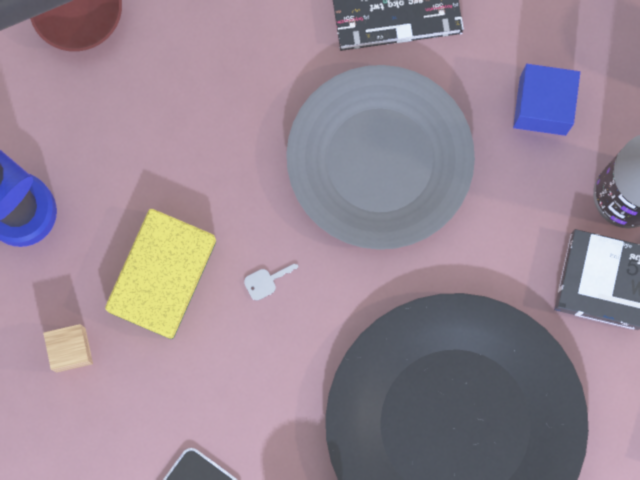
1. please estimate depth for pixel column 569, row 88
Report lengths in meters.
1.61m
2. Let me know the depth of the sponge located at column 161, row 273. Report lengths in meters.
1.61m
3. Tell me if pixel column 407, row 66 is farther away than pixel column 40, row 3.
yes
4. depth of the plate located at column 380, row 157
Report lengths in meters.
1.65m
5. For this image, determine the depth of the cube located at column 68, row 348. Report lengths in meters.
1.59m
